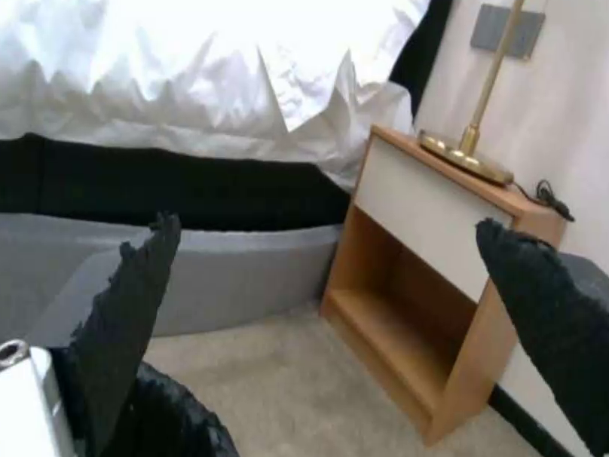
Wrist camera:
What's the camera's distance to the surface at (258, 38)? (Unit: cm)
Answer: It's 70.0cm away.
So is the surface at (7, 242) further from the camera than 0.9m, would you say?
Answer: no
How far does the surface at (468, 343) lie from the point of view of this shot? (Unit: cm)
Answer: The camera is 76.2cm from the surface at (468, 343).
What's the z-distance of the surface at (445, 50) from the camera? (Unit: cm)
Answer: It's about 114.4cm away.
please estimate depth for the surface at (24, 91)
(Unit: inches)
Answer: Close to 19.6in.
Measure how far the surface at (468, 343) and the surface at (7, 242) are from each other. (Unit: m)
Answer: About 0.852m apart.
